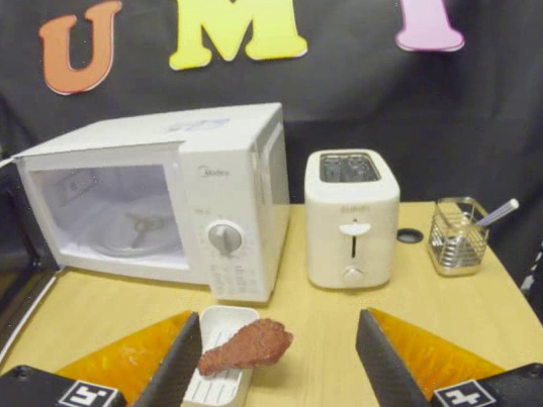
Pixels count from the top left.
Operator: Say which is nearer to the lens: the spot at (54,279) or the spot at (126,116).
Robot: spot at (54,279)
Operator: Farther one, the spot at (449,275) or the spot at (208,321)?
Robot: spot at (449,275)
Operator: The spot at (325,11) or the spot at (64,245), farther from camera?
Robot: spot at (325,11)
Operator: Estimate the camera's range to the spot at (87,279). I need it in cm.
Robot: 49.7
